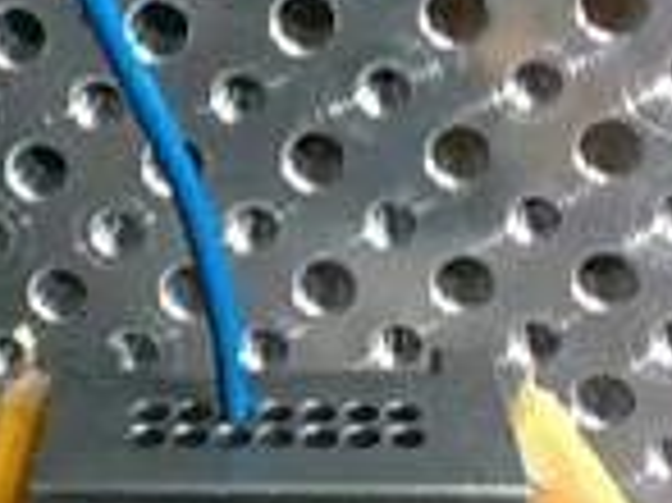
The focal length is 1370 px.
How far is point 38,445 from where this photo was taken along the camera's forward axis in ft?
0.408

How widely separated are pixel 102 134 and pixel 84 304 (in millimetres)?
28

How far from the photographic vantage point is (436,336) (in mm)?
205

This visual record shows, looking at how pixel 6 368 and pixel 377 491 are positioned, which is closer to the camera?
pixel 377 491

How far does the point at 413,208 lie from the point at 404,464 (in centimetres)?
7.8

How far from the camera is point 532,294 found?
201 millimetres

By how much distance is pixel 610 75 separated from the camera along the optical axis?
185mm

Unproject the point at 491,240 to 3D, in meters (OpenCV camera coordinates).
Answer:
(0.022, -0.002, 0.197)

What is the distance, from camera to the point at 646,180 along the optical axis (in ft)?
0.629

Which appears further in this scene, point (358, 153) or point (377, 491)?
point (358, 153)

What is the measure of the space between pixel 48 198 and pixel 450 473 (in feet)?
0.317

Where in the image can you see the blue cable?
[107, 38]

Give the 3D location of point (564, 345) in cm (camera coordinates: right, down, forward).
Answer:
(3.3, 1.4, 20.4)

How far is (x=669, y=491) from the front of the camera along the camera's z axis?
21.4 centimetres

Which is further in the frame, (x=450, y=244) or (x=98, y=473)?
(x=450, y=244)

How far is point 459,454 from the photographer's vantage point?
0.123 meters

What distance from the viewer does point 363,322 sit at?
0.669 feet

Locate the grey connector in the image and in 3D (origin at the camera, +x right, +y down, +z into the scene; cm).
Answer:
(281, 450), at (-0.5, 1.8, 12.3)

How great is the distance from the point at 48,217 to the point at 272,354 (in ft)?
0.130
